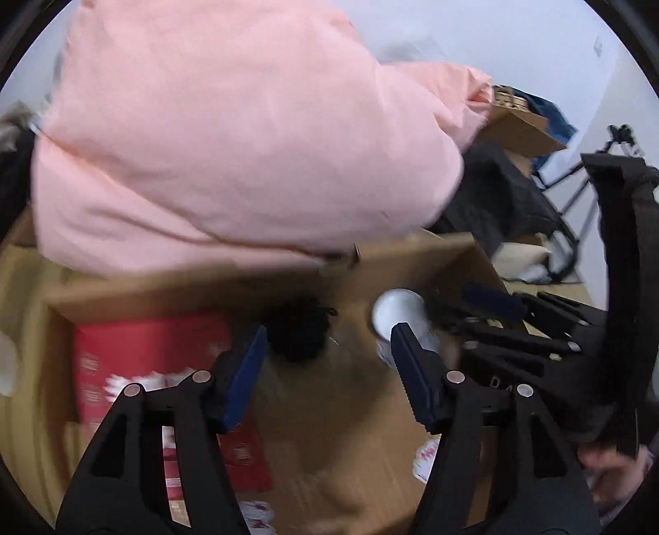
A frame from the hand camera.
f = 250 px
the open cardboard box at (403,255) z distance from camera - 17.4cm
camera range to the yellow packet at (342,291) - yellow packet not visible
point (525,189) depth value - 22.8cm
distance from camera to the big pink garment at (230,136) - 9.3cm
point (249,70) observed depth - 8.3cm
